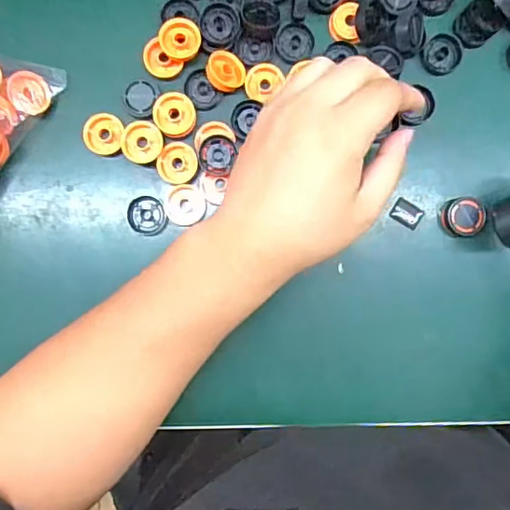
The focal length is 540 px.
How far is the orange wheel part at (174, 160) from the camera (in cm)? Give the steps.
Edges: (177, 141), (177, 185)
Actual span ≈ 2.8 cm
Apparent span = 185 − 141 = 44 px
Depth = focal length × actual span / apparent span = 540 × 2.8 / 44 = 34.4 cm
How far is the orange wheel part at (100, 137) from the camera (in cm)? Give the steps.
Edges: (103, 112), (103, 156)
Actual span ≈ 2.8 cm
Apparent span = 156 − 112 = 44 px
Depth = focal length × actual span / apparent span = 540 × 2.8 / 44 = 34.4 cm
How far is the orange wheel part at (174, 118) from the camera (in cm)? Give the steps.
Edges: (174, 91), (174, 138)
Actual span ≈ 3.0 cm
Apparent span = 138 − 91 = 47 px
Depth = focal length × actual span / apparent span = 540 × 3.0 / 47 = 34.5 cm
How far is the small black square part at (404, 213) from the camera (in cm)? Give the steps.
Edges: (393, 205), (420, 221)
Actual span ≈ 2.1 cm
Apparent span = √((420 − 393)² + (221 − 205)²) = 31 px
Depth = focal length × actual span / apparent span = 540 × 2.1 / 31 = 36.6 cm
